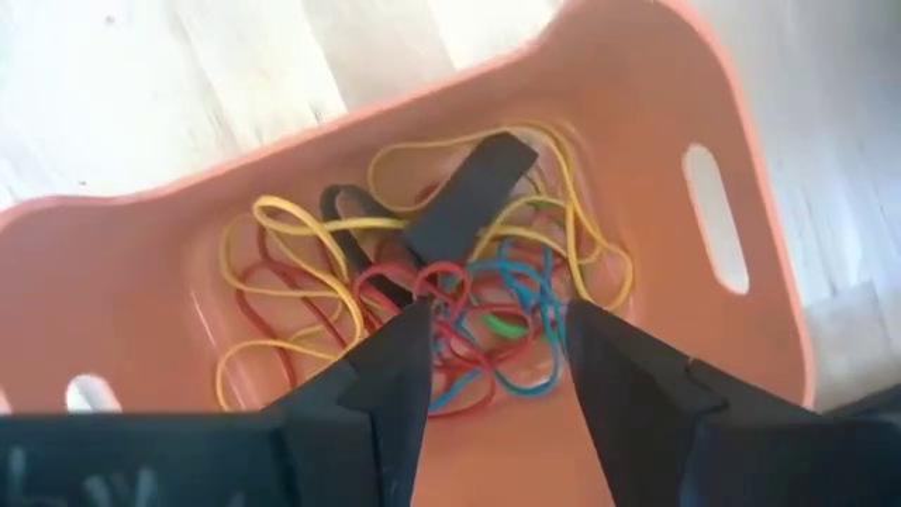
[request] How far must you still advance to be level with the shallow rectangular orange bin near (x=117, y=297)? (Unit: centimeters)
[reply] 4.0 centimeters
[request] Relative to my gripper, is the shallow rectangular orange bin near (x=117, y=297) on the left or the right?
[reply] left
